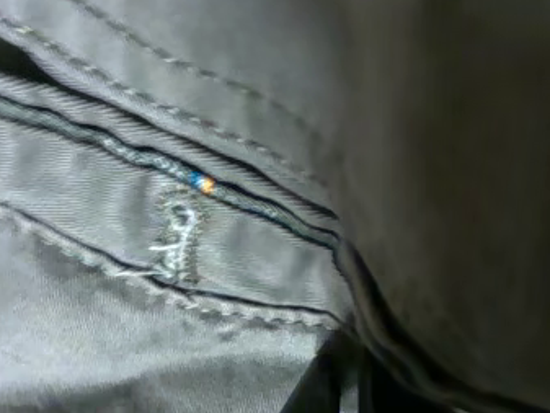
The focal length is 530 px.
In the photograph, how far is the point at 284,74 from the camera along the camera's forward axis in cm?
7.8

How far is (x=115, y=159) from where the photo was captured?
8.8 cm

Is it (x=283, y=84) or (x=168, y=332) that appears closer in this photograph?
(x=283, y=84)

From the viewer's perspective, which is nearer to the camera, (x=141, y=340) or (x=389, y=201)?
(x=389, y=201)

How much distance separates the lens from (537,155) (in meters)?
0.065

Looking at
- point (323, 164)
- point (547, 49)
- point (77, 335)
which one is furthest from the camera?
point (77, 335)

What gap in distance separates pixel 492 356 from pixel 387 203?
0.029m

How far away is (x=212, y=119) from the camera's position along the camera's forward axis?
0.277 feet

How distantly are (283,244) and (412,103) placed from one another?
30mm

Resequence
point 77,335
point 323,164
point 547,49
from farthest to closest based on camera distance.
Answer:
point 77,335
point 323,164
point 547,49

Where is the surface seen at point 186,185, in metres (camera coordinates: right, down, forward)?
(-0.013, -0.003, 0.085)

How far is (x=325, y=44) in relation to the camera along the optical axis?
74 mm

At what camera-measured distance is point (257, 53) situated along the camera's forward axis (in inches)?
3.07

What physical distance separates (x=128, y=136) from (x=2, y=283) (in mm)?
41

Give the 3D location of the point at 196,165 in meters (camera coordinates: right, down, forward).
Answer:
(-0.012, -0.006, 0.084)

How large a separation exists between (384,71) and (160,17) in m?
0.033

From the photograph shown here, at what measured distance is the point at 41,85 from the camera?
89 millimetres

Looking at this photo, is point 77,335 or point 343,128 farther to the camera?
point 77,335

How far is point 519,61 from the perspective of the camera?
0.200ft

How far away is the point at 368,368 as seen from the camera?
0.282 ft

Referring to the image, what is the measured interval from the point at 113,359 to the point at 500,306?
7.2 centimetres

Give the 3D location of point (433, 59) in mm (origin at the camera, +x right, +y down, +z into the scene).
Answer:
(20, -19, 66)

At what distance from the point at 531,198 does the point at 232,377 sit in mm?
63
